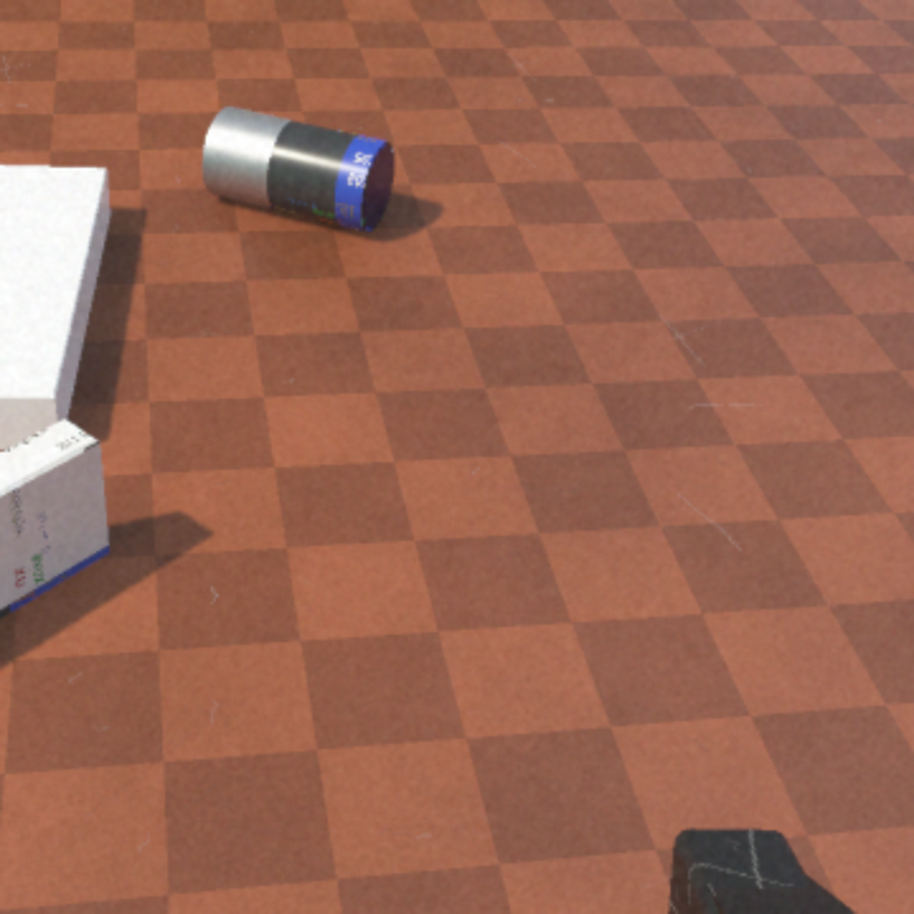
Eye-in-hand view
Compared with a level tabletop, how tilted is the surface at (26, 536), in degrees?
90 degrees
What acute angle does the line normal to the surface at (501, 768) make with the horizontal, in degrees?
90 degrees
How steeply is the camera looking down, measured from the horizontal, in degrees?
37 degrees
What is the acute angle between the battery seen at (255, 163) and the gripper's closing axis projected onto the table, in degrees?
21 degrees
